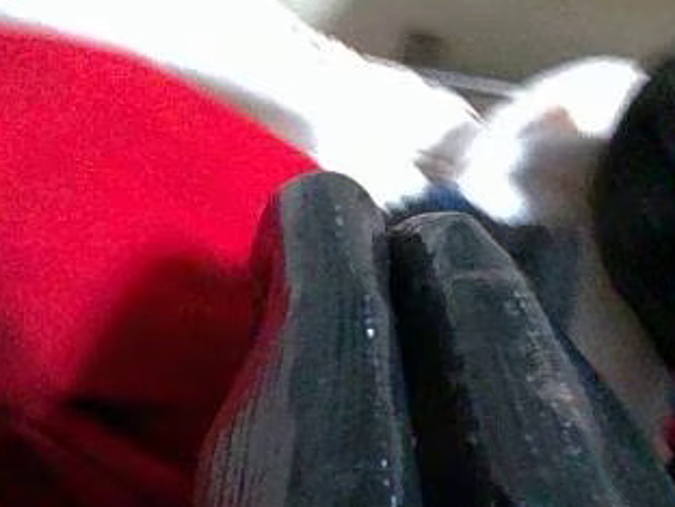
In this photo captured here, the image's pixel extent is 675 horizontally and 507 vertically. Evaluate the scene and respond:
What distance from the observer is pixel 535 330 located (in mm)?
68

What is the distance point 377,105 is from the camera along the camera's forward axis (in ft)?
0.759

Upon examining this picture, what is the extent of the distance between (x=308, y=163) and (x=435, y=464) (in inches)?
4.66

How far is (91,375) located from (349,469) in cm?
9.5

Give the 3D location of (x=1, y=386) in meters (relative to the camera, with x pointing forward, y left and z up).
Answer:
(0.140, 0.054, -0.021)

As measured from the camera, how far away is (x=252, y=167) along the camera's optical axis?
0.561 ft

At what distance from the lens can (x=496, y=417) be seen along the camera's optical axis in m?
0.062

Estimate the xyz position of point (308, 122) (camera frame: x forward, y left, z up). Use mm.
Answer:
(205, 7, 31)

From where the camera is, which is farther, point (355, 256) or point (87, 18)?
point (87, 18)

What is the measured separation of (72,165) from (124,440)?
5.0 centimetres

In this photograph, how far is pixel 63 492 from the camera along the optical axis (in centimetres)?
14.4

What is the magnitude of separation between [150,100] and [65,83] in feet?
0.055

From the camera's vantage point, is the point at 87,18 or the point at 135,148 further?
the point at 87,18

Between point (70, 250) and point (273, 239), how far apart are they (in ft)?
0.247

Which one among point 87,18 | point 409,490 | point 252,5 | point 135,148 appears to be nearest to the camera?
point 409,490

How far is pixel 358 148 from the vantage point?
0.209m

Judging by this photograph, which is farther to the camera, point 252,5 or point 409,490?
point 252,5

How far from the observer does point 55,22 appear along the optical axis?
0.193m

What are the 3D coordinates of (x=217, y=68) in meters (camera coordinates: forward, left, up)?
(0.204, 0.029, 0.044)

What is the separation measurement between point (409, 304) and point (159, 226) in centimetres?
8.9

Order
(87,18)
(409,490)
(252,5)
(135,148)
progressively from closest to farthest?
1. (409,490)
2. (135,148)
3. (87,18)
4. (252,5)

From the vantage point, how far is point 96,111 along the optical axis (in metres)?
0.167

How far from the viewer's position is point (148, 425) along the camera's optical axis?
0.485 feet
